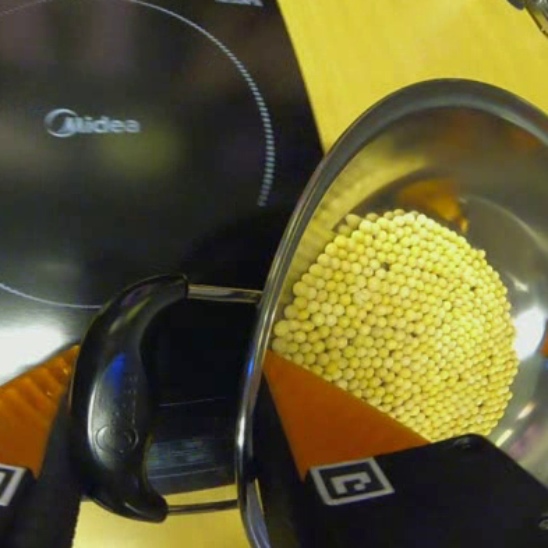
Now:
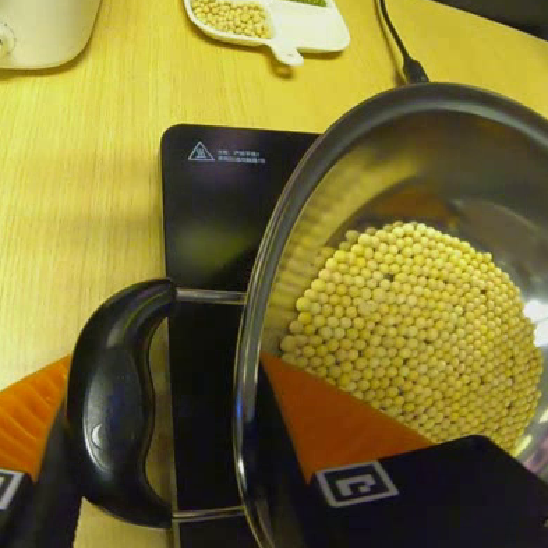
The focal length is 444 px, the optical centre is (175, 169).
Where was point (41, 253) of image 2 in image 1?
out of view
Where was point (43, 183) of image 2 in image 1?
out of view
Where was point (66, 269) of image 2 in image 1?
out of view
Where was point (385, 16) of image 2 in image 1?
out of view
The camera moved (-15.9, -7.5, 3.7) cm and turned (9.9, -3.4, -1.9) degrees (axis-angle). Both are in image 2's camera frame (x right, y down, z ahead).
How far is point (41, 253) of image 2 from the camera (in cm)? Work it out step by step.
Match in image 1: out of view, so can't triangulate
Estimated depth ≈ 22.8 cm
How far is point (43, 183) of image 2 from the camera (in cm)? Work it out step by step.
Match in image 1: out of view, so can't triangulate
Estimated depth ≈ 25.3 cm
